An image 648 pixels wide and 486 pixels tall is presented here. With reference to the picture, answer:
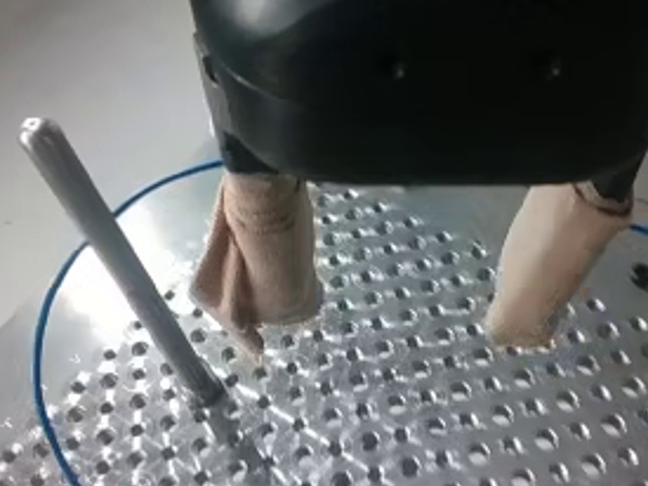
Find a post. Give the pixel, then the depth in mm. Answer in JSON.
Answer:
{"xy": [116, 260], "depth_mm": 252}

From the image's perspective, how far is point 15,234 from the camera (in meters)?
0.416

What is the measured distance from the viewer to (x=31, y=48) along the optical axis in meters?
0.557

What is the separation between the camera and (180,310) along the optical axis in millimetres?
359

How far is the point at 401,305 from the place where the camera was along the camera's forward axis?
33.9cm

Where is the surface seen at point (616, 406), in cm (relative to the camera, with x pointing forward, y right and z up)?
(28.9, 12.1, -6.8)

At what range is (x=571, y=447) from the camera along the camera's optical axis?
282 millimetres

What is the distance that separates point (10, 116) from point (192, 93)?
119 mm

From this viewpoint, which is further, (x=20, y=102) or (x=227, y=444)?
(x=20, y=102)

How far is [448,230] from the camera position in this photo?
364 millimetres

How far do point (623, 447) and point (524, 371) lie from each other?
0.164 feet

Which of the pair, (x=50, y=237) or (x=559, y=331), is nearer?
(x=559, y=331)

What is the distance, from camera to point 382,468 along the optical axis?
0.290 metres

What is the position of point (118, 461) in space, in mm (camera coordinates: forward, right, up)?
(312, -87, -93)

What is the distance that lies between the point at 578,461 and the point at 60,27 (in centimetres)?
49.6

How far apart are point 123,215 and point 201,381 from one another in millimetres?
131

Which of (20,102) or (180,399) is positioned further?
(20,102)

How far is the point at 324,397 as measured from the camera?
315 mm
